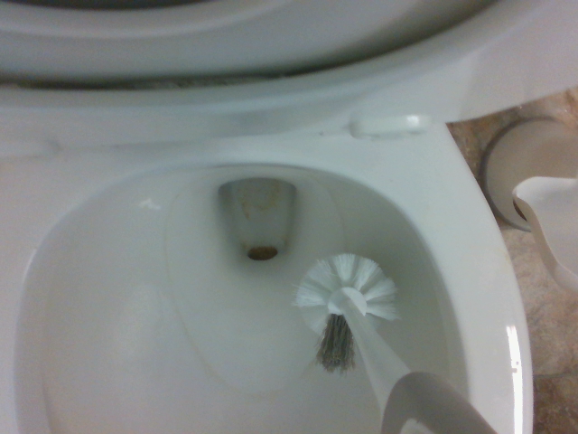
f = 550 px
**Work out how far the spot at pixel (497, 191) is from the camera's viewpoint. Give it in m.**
0.686 m

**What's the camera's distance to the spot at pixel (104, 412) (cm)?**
42.5 cm

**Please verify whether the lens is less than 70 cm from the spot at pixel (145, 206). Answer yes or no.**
yes

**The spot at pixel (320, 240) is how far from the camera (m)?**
0.511 m

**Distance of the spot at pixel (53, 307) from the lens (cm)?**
37.4 cm

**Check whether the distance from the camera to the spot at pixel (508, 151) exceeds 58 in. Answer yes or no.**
no

